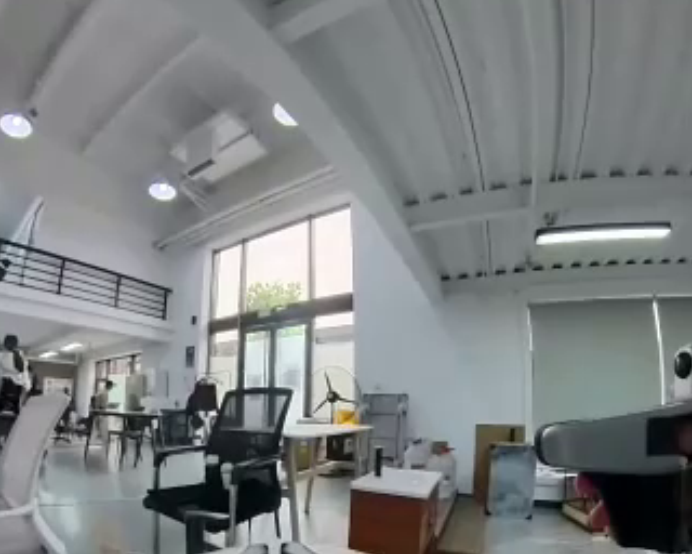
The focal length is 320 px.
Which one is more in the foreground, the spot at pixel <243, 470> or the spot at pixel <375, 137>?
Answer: the spot at pixel <243, 470>
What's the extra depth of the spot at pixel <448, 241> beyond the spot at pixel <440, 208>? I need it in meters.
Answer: 0.74 meters
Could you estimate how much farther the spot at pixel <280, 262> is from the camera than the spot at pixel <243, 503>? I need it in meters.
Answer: 4.65 meters
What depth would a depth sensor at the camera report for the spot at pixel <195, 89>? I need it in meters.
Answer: 4.31 meters
